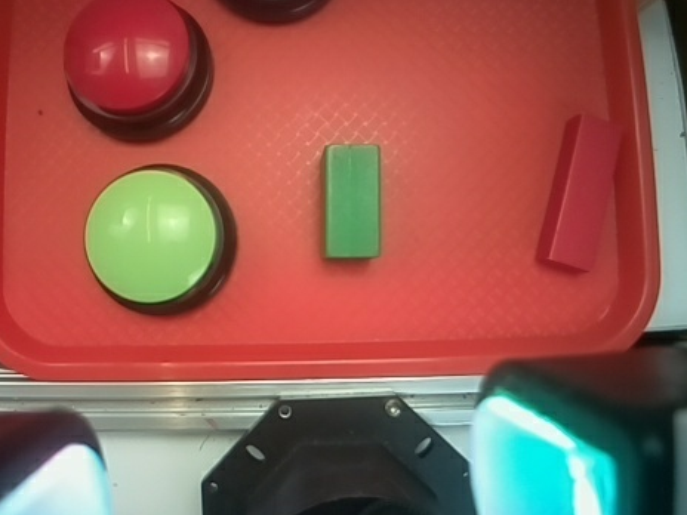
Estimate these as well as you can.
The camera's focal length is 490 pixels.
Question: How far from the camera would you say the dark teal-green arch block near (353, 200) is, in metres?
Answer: 0.263

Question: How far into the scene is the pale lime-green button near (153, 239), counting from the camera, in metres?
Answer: 0.247

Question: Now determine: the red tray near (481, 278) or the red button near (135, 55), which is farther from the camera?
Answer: red tray

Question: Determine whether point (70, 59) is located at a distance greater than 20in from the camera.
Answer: No

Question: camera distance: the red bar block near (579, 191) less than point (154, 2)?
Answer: No

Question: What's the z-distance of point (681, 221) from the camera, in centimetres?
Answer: 32.0

